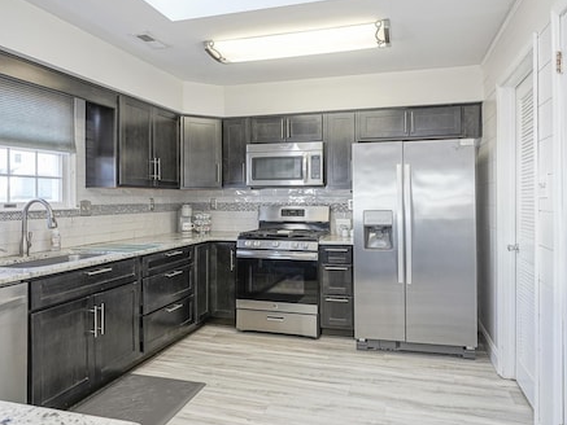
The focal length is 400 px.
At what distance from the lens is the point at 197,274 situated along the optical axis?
3995mm

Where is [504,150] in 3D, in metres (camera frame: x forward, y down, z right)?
(2.84, -0.44, 1.57)

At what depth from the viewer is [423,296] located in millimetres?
3413

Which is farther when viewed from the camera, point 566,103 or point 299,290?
point 299,290

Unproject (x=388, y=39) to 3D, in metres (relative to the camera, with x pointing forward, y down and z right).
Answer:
(2.83, -1.24, 0.75)

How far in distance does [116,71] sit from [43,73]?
0.66 metres

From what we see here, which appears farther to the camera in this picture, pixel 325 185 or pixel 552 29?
pixel 325 185

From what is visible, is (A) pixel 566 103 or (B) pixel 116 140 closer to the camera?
(A) pixel 566 103

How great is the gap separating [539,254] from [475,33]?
69.9 inches

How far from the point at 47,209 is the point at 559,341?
305cm

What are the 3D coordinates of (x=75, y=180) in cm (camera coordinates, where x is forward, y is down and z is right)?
(336, -27, -172)

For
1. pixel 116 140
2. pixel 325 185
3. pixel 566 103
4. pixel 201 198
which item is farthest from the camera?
pixel 201 198

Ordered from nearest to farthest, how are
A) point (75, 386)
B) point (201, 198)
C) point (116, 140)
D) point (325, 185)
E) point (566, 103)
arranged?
point (566, 103), point (75, 386), point (116, 140), point (325, 185), point (201, 198)

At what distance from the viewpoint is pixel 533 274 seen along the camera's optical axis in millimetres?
2316

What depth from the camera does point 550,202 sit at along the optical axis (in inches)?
74.9

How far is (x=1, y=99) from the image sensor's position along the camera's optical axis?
106 inches

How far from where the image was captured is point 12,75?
2.50 meters

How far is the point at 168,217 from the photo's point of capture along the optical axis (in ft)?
15.1

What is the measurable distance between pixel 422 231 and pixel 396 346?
1029mm

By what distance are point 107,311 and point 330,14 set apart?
2510mm

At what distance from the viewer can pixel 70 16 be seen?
2703 mm

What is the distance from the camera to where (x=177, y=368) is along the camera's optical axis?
10.4ft

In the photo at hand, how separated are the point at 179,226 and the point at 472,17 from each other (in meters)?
3.55
